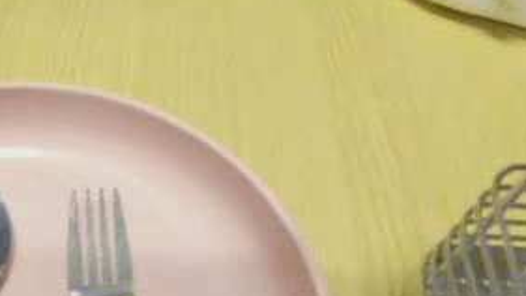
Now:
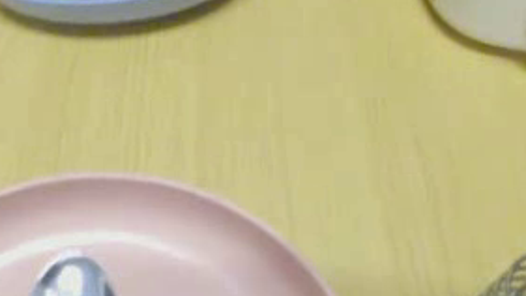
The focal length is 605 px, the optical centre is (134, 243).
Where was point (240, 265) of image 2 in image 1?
[176, 184]
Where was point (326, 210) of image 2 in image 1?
[275, 147]
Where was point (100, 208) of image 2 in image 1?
[19, 122]
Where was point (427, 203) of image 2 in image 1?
[388, 148]
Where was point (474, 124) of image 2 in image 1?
[437, 80]
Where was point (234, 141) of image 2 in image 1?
[176, 76]
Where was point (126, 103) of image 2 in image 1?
[62, 37]
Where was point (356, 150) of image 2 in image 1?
[309, 93]
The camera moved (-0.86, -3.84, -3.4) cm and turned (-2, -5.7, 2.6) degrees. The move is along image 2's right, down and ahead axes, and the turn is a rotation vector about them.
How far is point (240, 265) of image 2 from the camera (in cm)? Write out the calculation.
Match in image 1: (176, 184)
Lens distortion: too large to triangulate
Estimated depth ≈ 23.1 cm
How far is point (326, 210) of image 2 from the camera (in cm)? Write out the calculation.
Match in image 1: (275, 147)
Lens distortion: too large to triangulate
Estimated depth ≈ 26.1 cm
